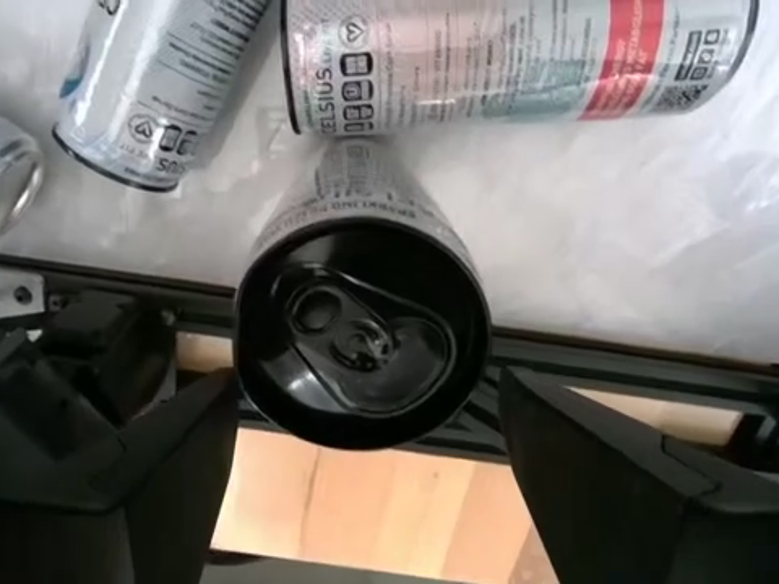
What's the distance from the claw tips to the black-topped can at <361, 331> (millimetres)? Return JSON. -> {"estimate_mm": 12}
